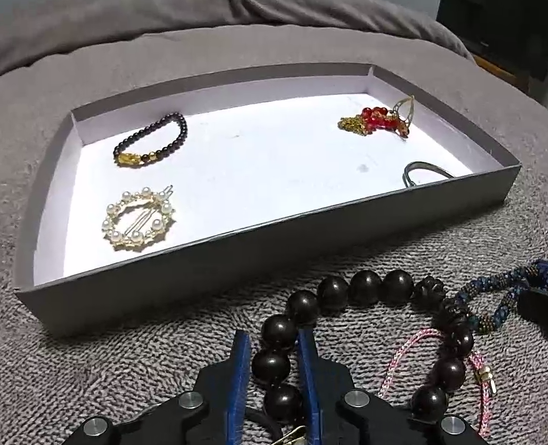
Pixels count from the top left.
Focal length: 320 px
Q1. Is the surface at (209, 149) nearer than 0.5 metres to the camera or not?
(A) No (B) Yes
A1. B

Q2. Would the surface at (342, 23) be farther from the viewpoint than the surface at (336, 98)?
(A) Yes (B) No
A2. A

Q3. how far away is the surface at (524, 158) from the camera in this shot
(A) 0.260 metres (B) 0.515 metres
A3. A

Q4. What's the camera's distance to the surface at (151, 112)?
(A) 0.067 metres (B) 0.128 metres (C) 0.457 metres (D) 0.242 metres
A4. D

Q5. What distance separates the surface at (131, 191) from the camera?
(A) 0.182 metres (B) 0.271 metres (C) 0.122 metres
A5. A

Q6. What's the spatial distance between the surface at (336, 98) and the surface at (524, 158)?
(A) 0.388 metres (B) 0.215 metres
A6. B

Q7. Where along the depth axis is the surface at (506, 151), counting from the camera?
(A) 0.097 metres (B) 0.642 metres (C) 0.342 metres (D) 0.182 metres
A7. D

